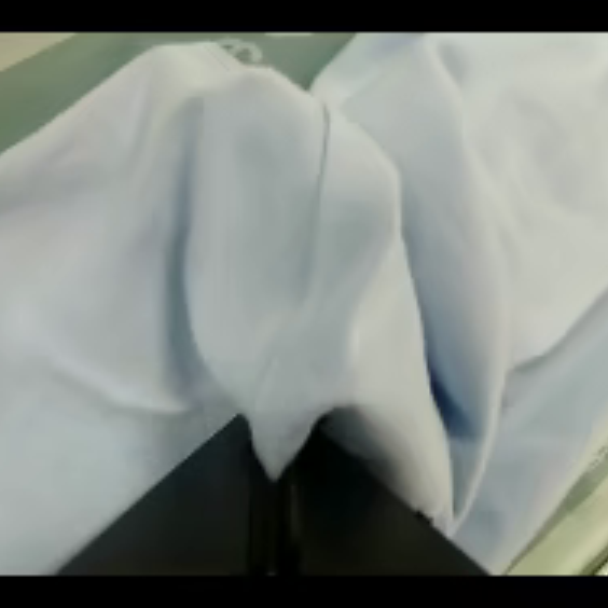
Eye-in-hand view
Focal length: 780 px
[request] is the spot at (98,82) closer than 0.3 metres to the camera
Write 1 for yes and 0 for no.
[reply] 1
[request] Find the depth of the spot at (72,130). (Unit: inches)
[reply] 6.3 inches.
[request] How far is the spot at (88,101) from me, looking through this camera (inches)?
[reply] 6.4 inches.
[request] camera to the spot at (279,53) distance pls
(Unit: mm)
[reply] 186 millimetres.
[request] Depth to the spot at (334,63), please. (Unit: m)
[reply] 0.194 metres.
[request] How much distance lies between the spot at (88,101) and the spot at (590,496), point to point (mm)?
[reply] 295 millimetres.
